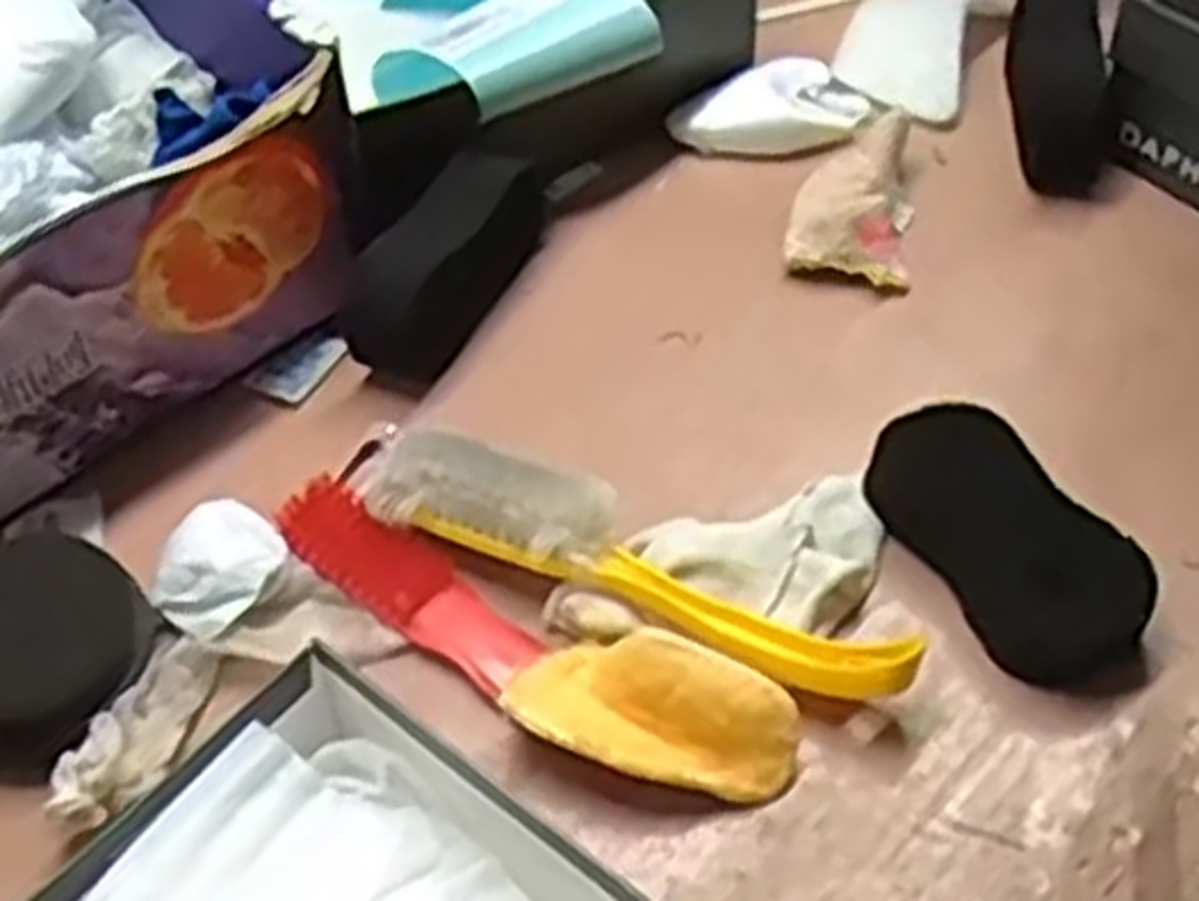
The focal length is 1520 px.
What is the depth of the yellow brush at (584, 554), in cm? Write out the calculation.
Opposite edges: (370, 450), (912, 679)
Actual span across the line of sight ≈ 24.1 cm
Span in pixels = √((912 − 370)² + (679 − 450)²) = 588 px
Distance from the camera = focal length × actual span ÷ span in pixels = 1520 × 24.1 ÷ 588 = 62.3 cm
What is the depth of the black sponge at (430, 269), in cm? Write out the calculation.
Opposite edges: (517, 158), (362, 365)
Actual span across the line of sight ≈ 12.5 cm
Span in pixels = √((517 − 362)² + (365 − 158)²) = 259 px
Distance from the camera = focal length × actual span ÷ span in pixels = 1520 × 12.5 ÷ 259 = 73.4 cm
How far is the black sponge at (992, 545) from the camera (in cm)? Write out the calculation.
Opposite edges: (888, 421), (1129, 664)
Actual span across the line of sight ≈ 13.8 cm
Span in pixels = √((1129 − 888)² + (664 − 421)²) = 342 px
Distance from the camera = focal length × actual span ÷ span in pixels = 1520 × 13.8 ÷ 342 = 61.3 cm
